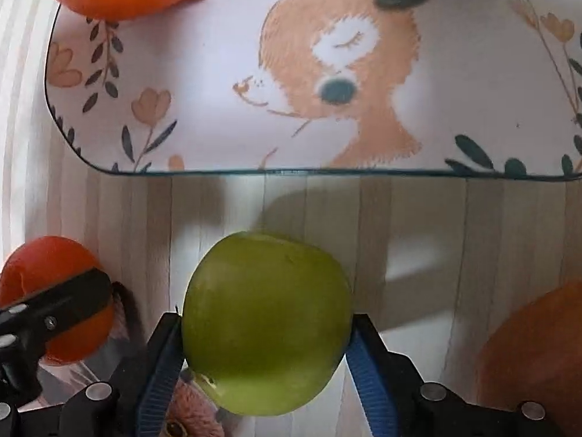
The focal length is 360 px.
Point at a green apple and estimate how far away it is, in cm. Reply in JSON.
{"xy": [268, 302], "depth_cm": 9.5}
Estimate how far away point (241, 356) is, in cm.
9.6
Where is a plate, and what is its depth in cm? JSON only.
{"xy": [526, 71], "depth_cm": 9.6}
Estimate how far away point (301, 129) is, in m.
0.120
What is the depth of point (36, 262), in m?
0.137
